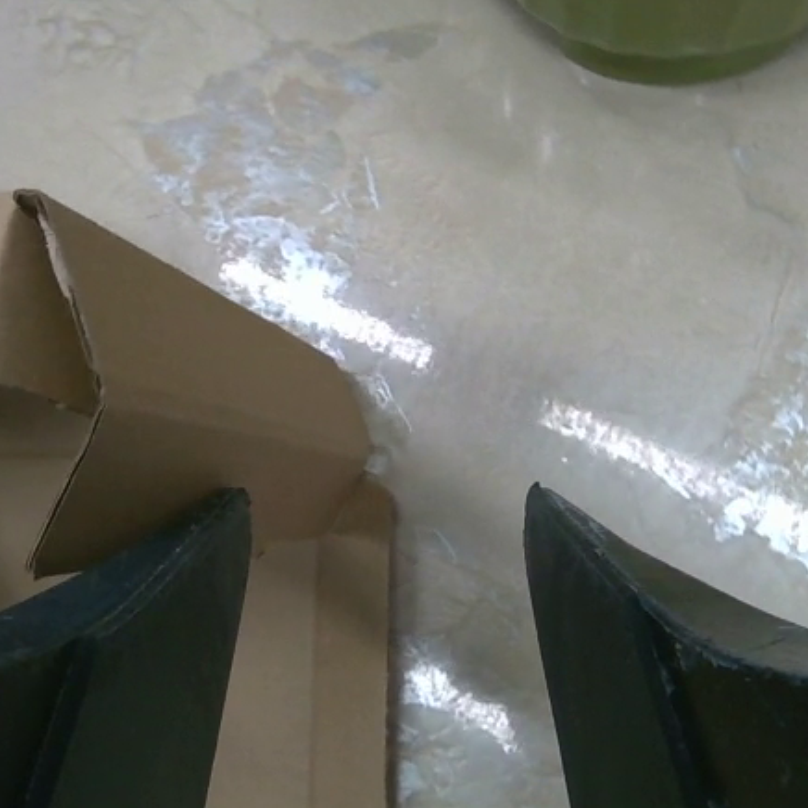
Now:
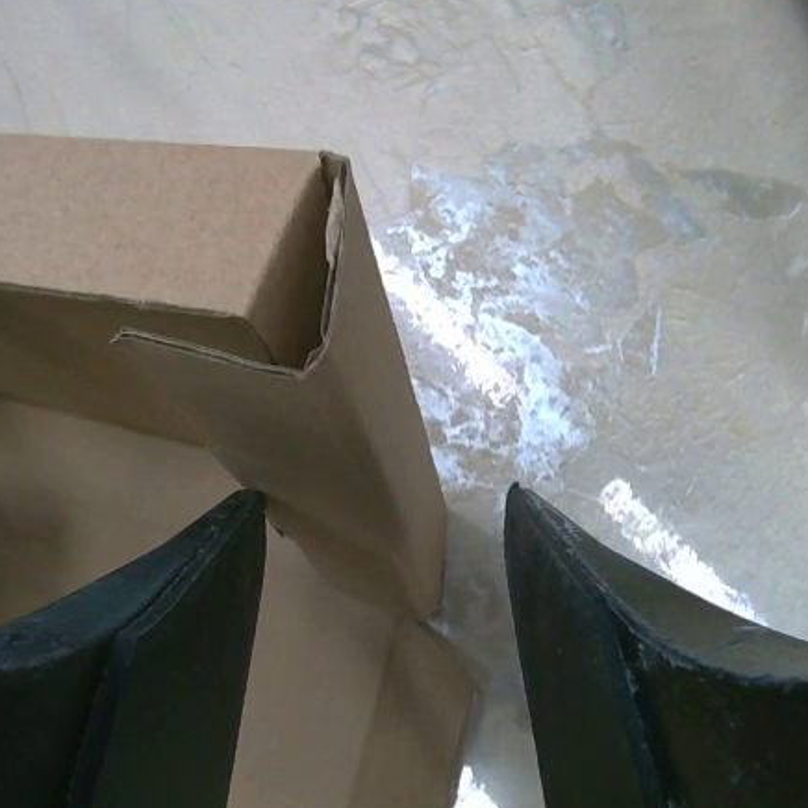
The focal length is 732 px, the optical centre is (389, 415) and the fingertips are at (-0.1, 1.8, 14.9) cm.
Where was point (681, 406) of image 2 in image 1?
[406, 224]
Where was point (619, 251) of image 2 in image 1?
[321, 125]
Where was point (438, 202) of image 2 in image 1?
[170, 146]
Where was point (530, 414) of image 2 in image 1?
[296, 279]
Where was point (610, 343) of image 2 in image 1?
[338, 199]
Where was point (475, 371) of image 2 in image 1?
[243, 265]
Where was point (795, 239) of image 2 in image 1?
[447, 63]
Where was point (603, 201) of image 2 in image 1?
[296, 92]
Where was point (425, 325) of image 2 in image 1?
[192, 247]
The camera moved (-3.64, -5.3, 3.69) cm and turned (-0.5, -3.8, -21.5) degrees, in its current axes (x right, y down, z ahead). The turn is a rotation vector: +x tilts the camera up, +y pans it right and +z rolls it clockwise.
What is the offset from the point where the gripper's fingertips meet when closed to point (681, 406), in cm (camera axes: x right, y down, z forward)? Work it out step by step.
In image 1: (406, 224)
Lens distortion: small
Without the rotation = (406, 224) rotated by (0.5, 3.8, 21.5) degrees = (524, 245)
Parallax in y = 245 - 406 = -161 px
Pixels from centre = 245 - 415 = -170 px
Depth = (focal length * move down - pixels from centre * move ahead) / parallax = (732 * (-5.3) - (-170) * 3.69) / (-161) = (-3879.6 - (-627.3)) / (-161) = -3252.3 / (-161) = 20.2 cm
Right of the camera = (x - centre x) * depth / focal length = (681 - 389) * 20.2 / 732 = 8.1 cm
Down from the camera = (y - centre y) * depth / focal length = (406 - 415) * 20.2 / 732 = -0.2 cm
From the fingertips = (right, down, depth) - fingertips = (8.1, -0.2, 20.2) - (-0.1, 1.8, 14.9) = (8.2, -2.0, 5.3) cm
Would closing now pinch that exact spot? no
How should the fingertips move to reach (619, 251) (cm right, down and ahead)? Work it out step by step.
In image 1: (321, 125)
Lens distortion: small
Without the rotation = (321, 125) rotated by (0.5, 3.8, 21.5) degrees = (481, 122)
Parallax in x = 481 - 619 = -138 px
Pixels from centre = 481 - 389 = 92 px
Depth = (focal length * move right - pixels from centre * move ahead) / parallax = (732 * (-3.64) - 92 * 3.69) / (-138) = (-2664.48 - 339.48) / (-138) = -3003.96 / (-138) = 21.8 cm
Right of the camera = (x - centre x) * depth / focal length = (619 - 389) * 21.8 / 732 = 6.8 cm
Down from the camera = (y - centre y) * depth / focal length = (251 - 415) * 21.8 / 732 = -4.9 cm
From the fingertips = (right, down, depth) - fingertips = (6.8, -4.9, 21.8) - (-0.1, 1.8, 14.9) = (6.9, -6.7, 6.9) cm
Would closing now pinch that exact spot? no
